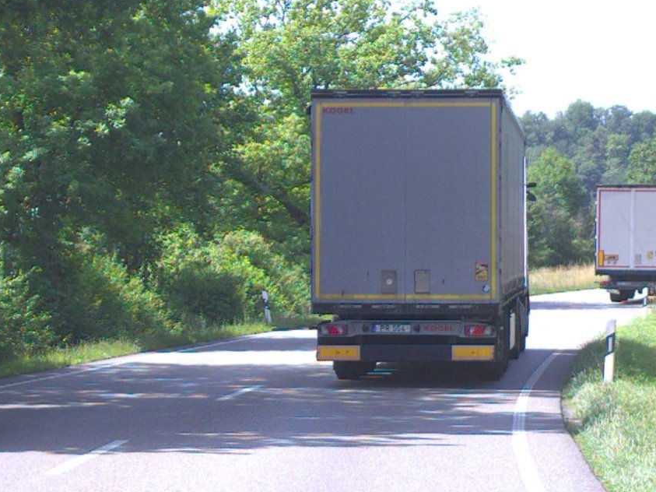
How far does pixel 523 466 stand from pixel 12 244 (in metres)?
37.2

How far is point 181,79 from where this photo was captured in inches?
2063

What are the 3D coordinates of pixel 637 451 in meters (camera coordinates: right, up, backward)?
(2.57, -1.70, -22.06)

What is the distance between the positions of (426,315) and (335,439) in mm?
13609

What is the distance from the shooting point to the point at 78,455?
22545 millimetres

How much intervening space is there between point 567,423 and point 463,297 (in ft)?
23.9

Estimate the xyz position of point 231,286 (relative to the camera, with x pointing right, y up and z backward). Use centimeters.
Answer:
(-253, -106, -7000)

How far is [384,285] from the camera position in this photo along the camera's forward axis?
34719mm

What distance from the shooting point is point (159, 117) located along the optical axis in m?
52.6

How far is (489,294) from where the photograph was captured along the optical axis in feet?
114

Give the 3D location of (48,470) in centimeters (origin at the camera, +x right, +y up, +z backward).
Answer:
(-218, -174, -2078)

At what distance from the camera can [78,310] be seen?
5319 cm

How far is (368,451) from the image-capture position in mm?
23070

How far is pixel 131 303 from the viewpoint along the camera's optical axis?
5945 centimetres

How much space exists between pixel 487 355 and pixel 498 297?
771 mm

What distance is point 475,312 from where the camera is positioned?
34675 millimetres
